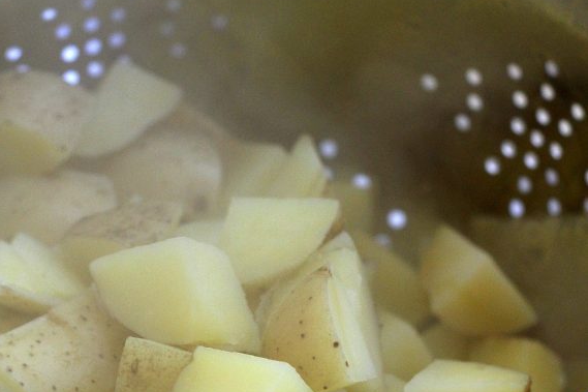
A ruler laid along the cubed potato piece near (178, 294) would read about 4.7 cm.
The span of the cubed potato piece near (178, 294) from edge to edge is 2.8 cm.
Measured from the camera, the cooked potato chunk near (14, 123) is 46.2 cm away.
